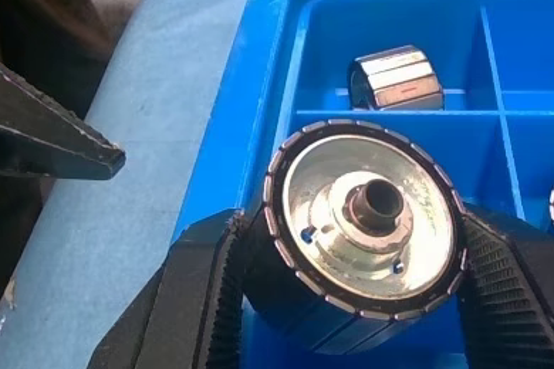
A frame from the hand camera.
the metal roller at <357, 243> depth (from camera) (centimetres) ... 8.7
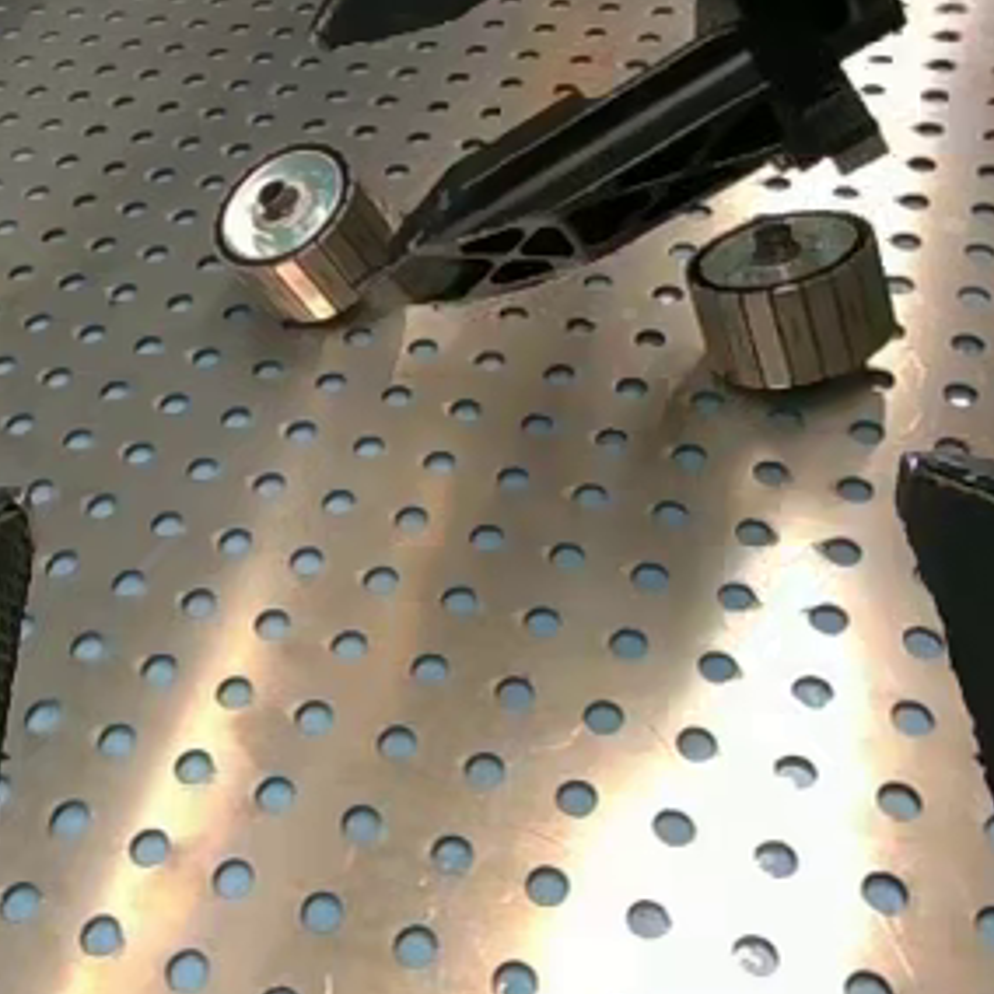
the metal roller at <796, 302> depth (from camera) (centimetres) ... 25.6
